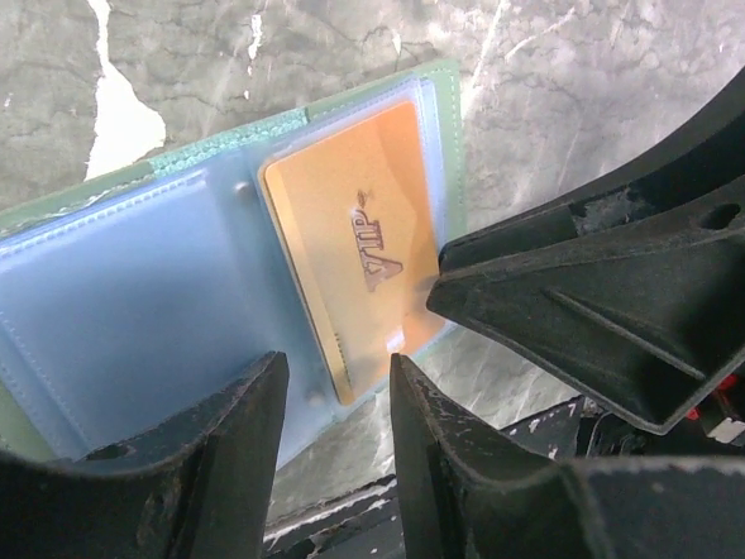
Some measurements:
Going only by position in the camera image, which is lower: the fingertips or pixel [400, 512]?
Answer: Pixel [400, 512] is lower in the camera image.
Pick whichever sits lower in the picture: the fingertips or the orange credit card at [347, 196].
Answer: The fingertips are lower in the picture.
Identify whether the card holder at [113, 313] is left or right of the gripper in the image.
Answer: Pretty sure it's left.
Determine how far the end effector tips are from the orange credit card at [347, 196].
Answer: I'd put it at 5.1cm.
